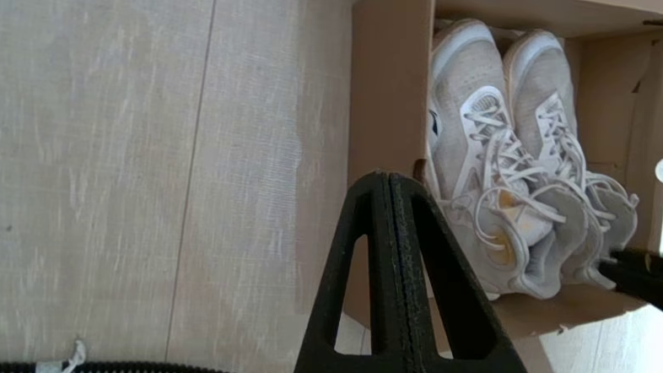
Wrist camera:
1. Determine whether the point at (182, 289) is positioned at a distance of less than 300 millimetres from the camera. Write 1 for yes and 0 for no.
0
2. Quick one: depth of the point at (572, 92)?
roughly 660 millimetres
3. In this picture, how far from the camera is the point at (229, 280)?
roughly 499 millimetres
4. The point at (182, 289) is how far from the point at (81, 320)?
roughly 84 millimetres
